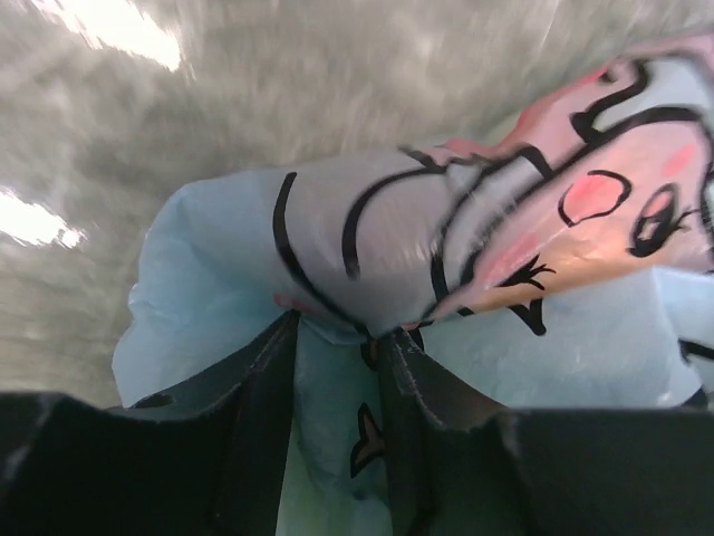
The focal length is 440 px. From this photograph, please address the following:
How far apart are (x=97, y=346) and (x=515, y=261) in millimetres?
144

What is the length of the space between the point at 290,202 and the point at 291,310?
34 millimetres

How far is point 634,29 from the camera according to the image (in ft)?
0.68

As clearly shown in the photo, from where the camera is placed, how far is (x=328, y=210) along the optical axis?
0.430 ft

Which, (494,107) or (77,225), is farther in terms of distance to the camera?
(494,107)

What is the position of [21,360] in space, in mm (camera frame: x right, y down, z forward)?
(-106, 28, 137)

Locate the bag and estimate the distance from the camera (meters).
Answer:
(223,268), 0.133 meters

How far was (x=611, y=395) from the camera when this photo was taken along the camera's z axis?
148mm

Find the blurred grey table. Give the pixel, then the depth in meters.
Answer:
(279, 78), 0.143 meters

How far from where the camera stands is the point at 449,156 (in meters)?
0.14

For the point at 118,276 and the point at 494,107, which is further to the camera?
the point at 494,107

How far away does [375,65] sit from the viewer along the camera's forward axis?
0.16 m

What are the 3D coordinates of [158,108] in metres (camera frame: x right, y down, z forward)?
(-0.059, -0.049, 0.131)

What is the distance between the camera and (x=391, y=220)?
5.23 inches

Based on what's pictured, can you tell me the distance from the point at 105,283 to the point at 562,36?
8.17 inches

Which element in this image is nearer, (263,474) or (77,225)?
(263,474)

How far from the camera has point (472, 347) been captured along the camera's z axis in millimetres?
149

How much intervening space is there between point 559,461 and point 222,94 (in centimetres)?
13.9

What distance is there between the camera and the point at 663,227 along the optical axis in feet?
0.52
